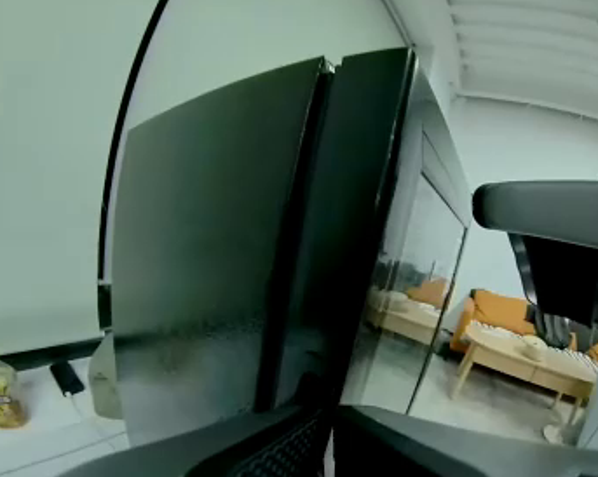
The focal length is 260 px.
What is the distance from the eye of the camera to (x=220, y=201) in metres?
0.17

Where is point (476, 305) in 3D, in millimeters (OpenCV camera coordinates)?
(1720, 618, 2141)

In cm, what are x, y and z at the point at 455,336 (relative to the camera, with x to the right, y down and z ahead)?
(133.1, 82.0, 188.7)

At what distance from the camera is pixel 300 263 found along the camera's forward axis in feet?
0.42

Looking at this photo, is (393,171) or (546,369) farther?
(546,369)

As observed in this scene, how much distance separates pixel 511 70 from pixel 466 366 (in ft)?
9.38

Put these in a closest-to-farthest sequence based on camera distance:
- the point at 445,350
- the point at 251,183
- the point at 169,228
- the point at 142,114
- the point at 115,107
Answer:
the point at 251,183
the point at 169,228
the point at 115,107
the point at 142,114
the point at 445,350

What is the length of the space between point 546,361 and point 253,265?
1.99 meters

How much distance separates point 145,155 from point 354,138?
10.14 inches

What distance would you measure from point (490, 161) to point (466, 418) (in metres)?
2.53

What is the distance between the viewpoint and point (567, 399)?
128.1 cm

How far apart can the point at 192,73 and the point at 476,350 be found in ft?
6.67

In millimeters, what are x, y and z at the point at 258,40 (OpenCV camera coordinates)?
(-175, -786, 948)

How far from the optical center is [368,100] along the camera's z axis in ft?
0.38

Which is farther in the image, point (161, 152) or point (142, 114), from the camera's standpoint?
point (142, 114)

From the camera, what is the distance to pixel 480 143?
243.3 centimetres

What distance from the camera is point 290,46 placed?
3.490 ft

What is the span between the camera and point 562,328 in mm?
1595

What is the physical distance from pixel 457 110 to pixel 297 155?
10.888 ft

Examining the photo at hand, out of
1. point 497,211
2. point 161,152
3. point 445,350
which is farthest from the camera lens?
point 445,350

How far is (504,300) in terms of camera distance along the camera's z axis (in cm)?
203.7

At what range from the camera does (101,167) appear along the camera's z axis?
0.66m

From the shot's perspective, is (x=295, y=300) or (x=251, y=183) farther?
(x=251, y=183)
